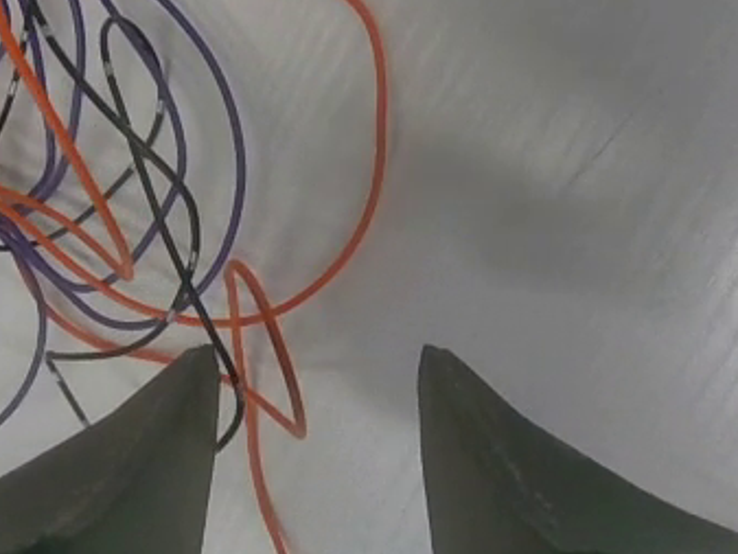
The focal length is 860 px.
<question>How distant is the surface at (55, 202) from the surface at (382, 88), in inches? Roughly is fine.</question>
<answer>3 inches</answer>
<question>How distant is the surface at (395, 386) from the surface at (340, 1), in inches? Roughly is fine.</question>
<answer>3 inches</answer>
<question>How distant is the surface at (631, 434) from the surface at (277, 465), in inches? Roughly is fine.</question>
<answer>3 inches</answer>
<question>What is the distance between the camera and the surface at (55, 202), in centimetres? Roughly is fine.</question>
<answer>20 centimetres</answer>
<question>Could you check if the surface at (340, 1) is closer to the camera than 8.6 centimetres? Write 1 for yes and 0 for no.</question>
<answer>0</answer>
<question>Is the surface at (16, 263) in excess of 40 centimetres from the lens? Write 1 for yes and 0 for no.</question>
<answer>0</answer>
